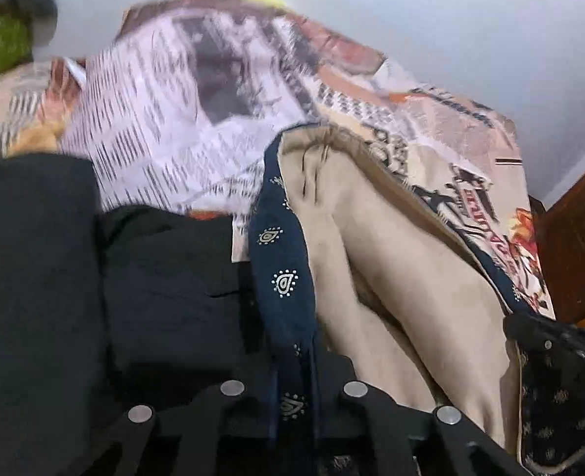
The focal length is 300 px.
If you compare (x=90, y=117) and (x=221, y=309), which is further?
(x=90, y=117)

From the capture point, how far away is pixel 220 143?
0.25 m

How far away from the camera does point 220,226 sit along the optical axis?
8.51 inches

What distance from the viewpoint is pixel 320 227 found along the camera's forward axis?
0.17 metres

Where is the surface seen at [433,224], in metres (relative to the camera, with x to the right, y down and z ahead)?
(0.093, -0.010, 0.185)

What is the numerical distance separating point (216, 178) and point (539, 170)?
201.4 centimetres

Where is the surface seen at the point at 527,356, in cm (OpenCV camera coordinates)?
(15.0, 7.3, 13.7)

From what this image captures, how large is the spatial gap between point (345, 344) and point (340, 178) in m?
0.11

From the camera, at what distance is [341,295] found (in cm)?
14.3

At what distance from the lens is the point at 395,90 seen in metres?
0.41

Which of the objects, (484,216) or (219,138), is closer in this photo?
(219,138)

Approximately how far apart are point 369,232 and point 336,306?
5.3 cm

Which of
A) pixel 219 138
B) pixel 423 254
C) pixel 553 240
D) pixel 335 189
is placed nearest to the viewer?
pixel 423 254

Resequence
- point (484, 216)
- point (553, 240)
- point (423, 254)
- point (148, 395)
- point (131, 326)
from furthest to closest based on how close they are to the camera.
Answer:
point (553, 240) → point (484, 216) → point (423, 254) → point (131, 326) → point (148, 395)

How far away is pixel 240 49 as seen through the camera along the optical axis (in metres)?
0.29

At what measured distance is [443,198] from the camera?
0.36m

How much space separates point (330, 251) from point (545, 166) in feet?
6.65

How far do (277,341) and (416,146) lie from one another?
36.3 centimetres

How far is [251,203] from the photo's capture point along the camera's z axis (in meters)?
0.24

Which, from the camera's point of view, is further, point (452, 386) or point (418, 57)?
point (418, 57)

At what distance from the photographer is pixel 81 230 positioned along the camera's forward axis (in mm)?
156

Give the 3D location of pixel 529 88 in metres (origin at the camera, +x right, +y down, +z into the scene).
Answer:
(1.138, -0.747, 0.981)

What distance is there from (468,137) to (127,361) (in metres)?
0.53
